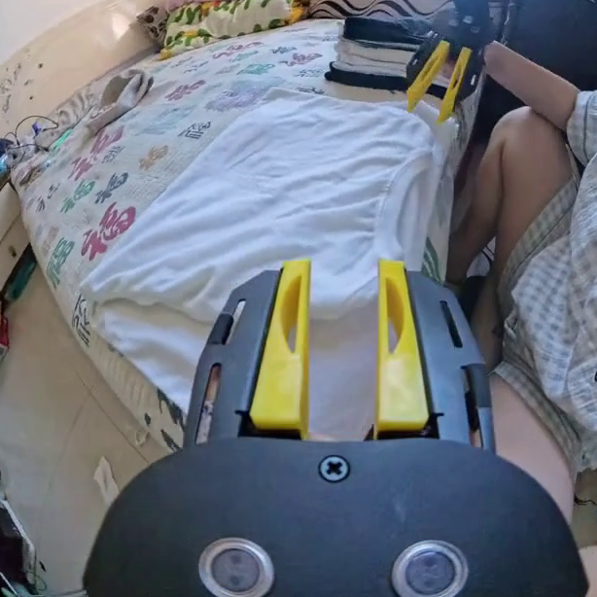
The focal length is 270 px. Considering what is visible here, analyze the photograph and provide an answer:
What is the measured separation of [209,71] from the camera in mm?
749

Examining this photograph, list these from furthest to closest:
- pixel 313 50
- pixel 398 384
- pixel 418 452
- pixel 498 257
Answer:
pixel 313 50 → pixel 498 257 → pixel 398 384 → pixel 418 452

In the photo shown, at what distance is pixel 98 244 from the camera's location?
1.367ft

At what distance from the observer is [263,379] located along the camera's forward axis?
0.08m

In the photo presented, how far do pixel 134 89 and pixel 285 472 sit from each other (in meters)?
1.22

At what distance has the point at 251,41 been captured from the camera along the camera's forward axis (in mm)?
907

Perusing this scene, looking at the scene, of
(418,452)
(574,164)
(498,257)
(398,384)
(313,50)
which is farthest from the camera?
(313,50)

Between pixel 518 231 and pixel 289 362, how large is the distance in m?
0.61

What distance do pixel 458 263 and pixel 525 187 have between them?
33.4 centimetres

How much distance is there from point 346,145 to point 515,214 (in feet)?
1.32

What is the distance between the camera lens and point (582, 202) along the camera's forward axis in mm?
269

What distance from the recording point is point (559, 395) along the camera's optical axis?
0.815 feet

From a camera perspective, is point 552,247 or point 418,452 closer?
point 418,452

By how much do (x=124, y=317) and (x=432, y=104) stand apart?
0.67 meters

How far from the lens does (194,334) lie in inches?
10.65

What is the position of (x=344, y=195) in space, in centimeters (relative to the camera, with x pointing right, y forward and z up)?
(5.4, 30.5, 12.1)

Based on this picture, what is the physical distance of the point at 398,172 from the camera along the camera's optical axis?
12.51 inches

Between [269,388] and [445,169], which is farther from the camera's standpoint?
[445,169]

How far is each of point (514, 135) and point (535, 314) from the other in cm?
37.6

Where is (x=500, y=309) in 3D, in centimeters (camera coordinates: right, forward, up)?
(50.2, 56.7, -4.6)

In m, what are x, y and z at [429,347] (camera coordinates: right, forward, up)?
(0.039, 0.077, -0.016)

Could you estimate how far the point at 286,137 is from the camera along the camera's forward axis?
38.9cm

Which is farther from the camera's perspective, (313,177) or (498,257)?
(498,257)
